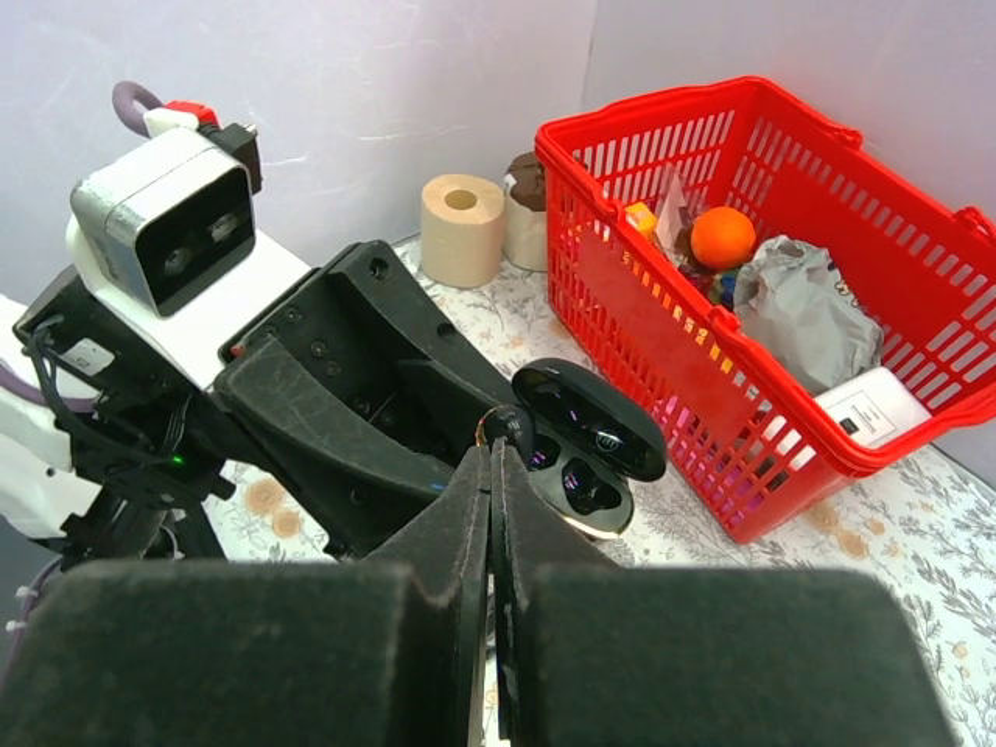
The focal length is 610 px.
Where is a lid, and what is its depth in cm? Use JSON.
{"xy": [565, 396], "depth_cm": 18.2}
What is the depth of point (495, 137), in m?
0.893
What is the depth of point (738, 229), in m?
0.730
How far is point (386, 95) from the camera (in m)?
0.743
